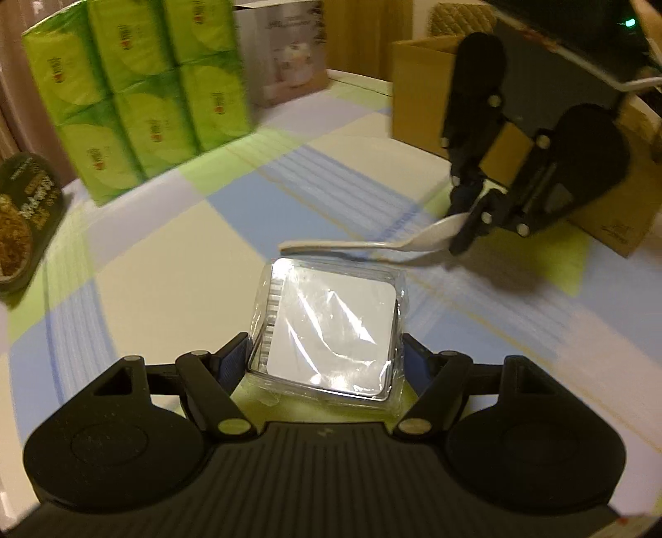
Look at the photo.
Can you tell me whether the white carton at 286,54 or the tabletop at 174,253 is closer to the camera? Answer in a sentence. Answer: It's the tabletop.
The cardboard box at 418,108 further away than the spoon at 368,245? Answer: yes
Say the depth of the surface at 160,453. Tell me briefly. Answer: Close to 1.8 inches.
The surface at 473,16 closer than 50 inches to the lens? Answer: yes
